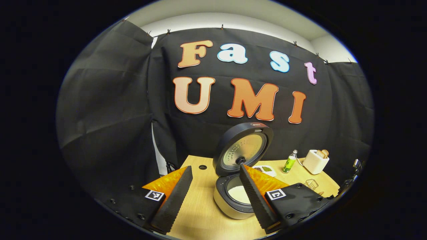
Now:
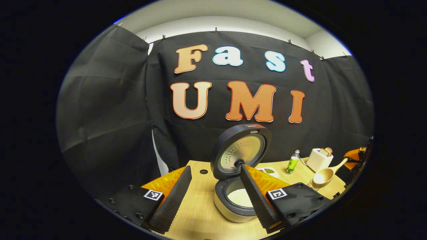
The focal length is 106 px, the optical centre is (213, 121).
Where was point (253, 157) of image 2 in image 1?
[254, 154]
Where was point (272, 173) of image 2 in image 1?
[269, 171]
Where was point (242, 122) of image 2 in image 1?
[243, 119]
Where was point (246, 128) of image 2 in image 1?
[251, 126]
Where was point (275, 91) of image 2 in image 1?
[277, 91]
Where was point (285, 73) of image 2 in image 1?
[289, 74]
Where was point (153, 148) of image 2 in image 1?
[152, 142]
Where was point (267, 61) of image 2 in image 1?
[272, 61]
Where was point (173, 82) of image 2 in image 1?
[176, 76]
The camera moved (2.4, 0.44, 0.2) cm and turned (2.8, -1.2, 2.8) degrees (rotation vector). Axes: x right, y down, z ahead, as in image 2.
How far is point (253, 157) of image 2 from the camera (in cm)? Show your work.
Same point in image 1: (254, 154)
Lens distortion: too large to triangulate
Depth by eye ≈ 39.3 cm
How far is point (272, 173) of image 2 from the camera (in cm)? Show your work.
Same point in image 1: (269, 171)
Lens distortion: too large to triangulate
Depth by eye ≈ 57.5 cm
